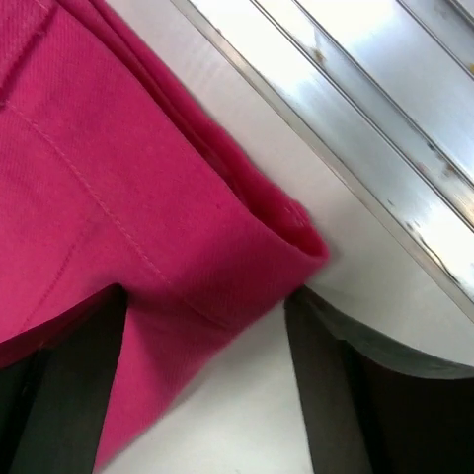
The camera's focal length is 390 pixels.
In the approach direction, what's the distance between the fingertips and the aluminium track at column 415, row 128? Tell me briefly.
0.027 m forward.
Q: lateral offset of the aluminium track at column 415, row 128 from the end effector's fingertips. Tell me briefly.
0.069 m to the right or so.
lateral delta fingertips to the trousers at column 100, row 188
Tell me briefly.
Probably 0.038 m to the left.
